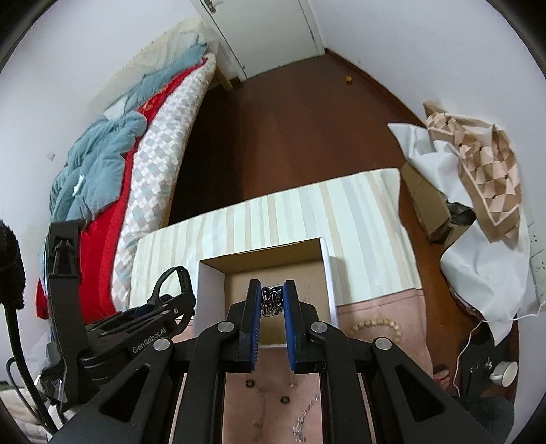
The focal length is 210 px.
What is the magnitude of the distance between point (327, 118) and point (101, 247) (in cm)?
123.0

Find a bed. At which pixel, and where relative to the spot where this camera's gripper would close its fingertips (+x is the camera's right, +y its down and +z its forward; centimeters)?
(113, 164), offset (-56.3, -27.5, 43.3)

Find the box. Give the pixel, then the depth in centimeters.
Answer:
(210, 294), 29.3 centimeters

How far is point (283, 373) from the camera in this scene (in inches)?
9.62

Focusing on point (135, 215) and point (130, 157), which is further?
point (130, 157)

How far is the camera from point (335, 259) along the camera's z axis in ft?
0.956

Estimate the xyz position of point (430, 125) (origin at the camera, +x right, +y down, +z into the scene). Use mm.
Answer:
(560, -375, 513)

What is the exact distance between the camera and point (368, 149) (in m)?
0.881

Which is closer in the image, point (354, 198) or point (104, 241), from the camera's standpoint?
point (354, 198)

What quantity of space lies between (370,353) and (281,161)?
3.429 feet

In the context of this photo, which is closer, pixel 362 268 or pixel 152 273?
pixel 362 268

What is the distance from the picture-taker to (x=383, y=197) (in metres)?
0.305

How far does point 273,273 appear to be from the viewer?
31.4 cm

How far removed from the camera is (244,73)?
5.538ft

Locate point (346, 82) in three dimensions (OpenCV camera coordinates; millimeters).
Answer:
(547, -1091, 1179)

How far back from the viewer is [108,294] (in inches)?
15.08

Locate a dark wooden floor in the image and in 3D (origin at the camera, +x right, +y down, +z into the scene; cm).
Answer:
[290,137], at (10.6, -52.7, 108.8)

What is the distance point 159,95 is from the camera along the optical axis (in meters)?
1.034

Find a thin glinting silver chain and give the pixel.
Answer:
[298,430]

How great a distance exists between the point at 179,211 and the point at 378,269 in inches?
44.02

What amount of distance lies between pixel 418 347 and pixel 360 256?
6.29 inches
